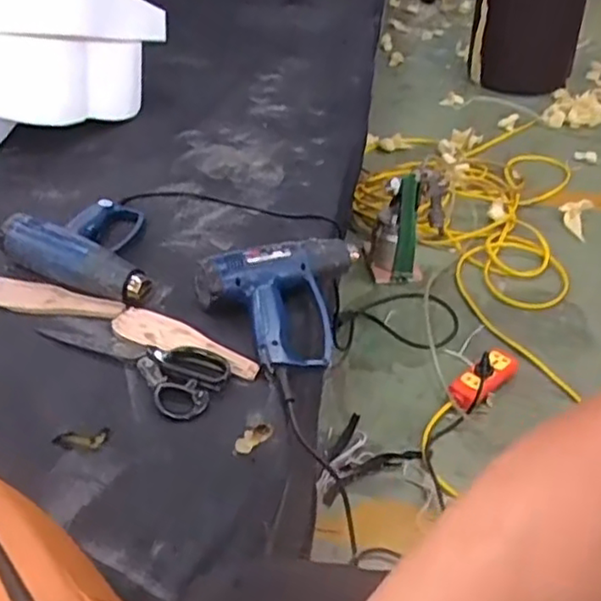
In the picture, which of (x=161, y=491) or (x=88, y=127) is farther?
(x=88, y=127)

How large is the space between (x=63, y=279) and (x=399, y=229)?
32.43 inches

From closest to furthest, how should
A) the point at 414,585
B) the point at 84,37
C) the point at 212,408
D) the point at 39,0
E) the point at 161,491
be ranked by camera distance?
the point at 414,585
the point at 161,491
the point at 212,408
the point at 39,0
the point at 84,37

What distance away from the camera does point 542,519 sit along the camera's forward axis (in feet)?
1.044

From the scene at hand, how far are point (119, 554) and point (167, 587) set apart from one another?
5.8 centimetres

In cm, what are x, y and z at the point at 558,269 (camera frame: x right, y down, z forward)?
(60.2, -7.3, 156.5)

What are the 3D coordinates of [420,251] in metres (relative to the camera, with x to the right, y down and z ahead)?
(0.287, -0.118, 1.590)

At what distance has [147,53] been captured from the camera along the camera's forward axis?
4.939ft

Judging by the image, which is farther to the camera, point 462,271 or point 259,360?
point 462,271

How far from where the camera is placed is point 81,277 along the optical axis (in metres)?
0.933

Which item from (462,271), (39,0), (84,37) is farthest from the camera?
(462,271)

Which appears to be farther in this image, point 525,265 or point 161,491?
point 525,265

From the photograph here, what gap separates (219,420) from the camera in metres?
0.768

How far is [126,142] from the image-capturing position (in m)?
1.458

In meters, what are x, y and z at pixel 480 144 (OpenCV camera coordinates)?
(0.566, -0.492, 2.099)

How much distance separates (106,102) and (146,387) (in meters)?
0.871

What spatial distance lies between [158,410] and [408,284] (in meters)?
0.895

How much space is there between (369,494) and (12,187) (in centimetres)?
92.0

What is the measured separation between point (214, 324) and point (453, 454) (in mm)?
486

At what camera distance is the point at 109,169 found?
142.1 centimetres

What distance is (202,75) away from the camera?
155.9cm

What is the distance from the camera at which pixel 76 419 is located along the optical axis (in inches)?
30.96

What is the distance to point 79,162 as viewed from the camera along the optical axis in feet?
4.535
